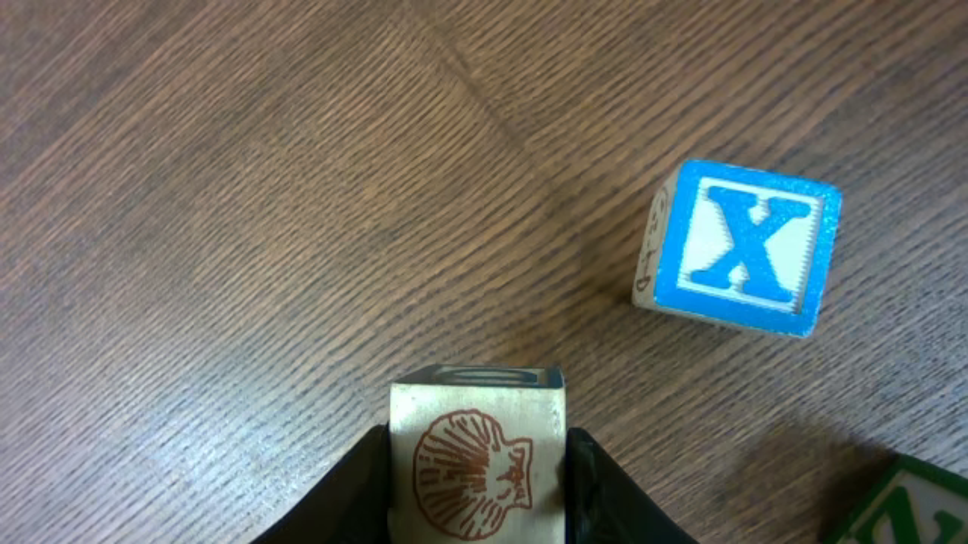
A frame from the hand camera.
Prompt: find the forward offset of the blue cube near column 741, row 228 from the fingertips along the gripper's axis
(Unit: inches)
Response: 0.7 in

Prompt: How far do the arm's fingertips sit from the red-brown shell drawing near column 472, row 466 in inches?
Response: 0.5 in

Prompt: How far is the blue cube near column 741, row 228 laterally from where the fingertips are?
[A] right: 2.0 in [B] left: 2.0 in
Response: [A] right: 2.0 in

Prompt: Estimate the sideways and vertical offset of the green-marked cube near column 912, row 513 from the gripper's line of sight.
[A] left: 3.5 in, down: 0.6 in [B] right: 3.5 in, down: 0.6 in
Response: [B] right: 3.5 in, down: 0.6 in

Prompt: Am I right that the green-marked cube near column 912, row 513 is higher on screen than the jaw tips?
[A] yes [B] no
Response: [B] no

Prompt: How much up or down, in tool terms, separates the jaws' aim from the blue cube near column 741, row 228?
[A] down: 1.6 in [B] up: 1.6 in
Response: [B] up: 1.6 in

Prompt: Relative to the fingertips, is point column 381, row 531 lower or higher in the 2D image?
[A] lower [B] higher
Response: [A] lower

